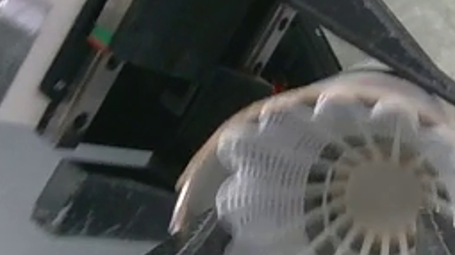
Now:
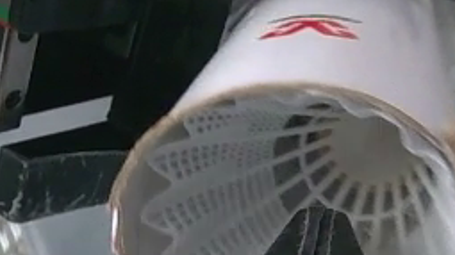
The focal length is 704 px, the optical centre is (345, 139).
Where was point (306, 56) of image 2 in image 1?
moved
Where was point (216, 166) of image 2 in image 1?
moved
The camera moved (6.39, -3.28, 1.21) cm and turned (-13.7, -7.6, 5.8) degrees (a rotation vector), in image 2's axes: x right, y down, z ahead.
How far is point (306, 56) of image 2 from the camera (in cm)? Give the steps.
Match in image 1: it moved, so can't triangulate
Depth ≈ 13.2 cm
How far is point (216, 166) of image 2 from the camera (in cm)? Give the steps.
Match in image 1: it moved, so can't triangulate
Depth ≈ 14.0 cm
